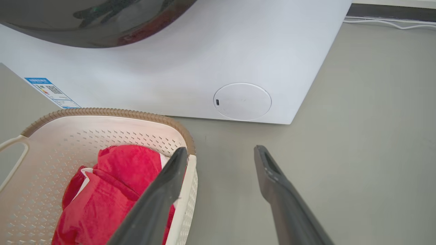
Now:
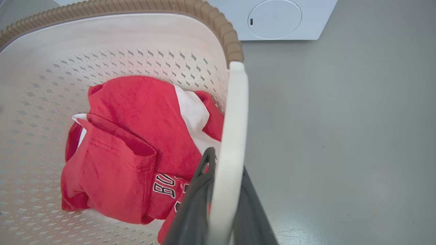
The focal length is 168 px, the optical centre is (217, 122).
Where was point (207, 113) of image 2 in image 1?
out of view
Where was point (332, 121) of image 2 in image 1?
hidden
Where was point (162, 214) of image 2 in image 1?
out of view
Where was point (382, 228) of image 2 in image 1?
out of view
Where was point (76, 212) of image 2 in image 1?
out of view
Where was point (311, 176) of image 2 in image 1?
out of view
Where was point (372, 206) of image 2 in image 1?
out of view
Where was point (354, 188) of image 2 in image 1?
out of view
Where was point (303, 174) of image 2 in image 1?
out of view
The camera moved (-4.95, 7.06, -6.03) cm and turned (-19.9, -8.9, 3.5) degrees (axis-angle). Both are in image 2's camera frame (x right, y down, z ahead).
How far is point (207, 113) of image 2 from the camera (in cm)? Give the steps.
In image 1: out of view, so can't triangulate
Estimated depth ~ 17.7 cm
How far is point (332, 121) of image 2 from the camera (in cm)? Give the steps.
In image 1: hidden, so can't triangulate
Estimated depth ~ 35.3 cm
